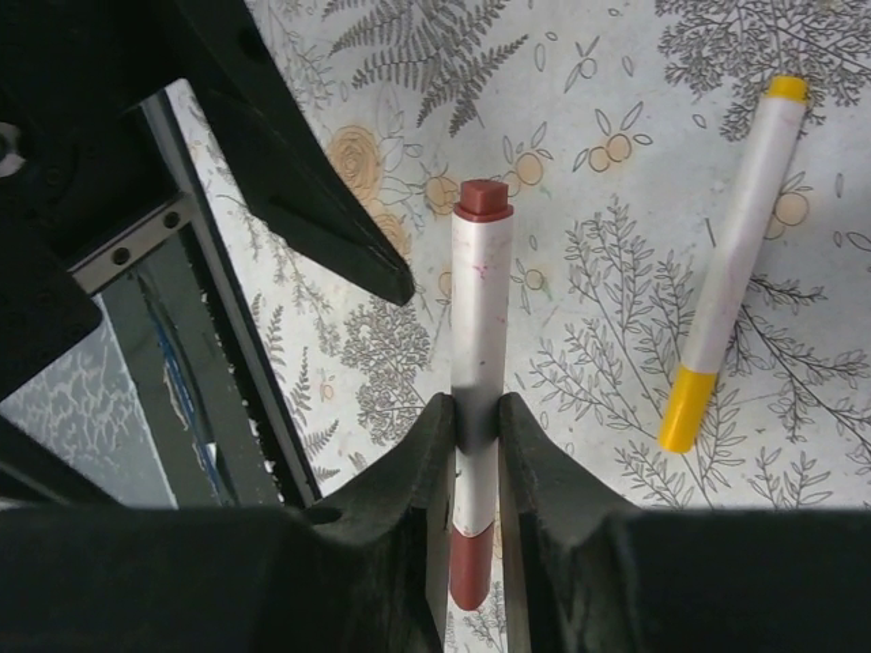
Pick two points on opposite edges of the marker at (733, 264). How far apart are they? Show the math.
True span ≈ 12.2 cm
Edge pixels: (676, 452), (791, 76)
Apparent span = √((791 - 676)² + (452 - 76)²) = 393 px
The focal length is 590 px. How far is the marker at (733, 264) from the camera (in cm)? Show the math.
Depth = focal length × true span / apparent span = 590 × 12.2 / 393 = 18.3 cm
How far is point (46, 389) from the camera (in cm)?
53.4
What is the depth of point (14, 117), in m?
0.151
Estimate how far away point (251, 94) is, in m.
0.157
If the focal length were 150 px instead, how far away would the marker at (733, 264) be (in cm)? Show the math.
Depth = focal length × true span / apparent span = 150 × 12.2 / 393 = 4.7 cm
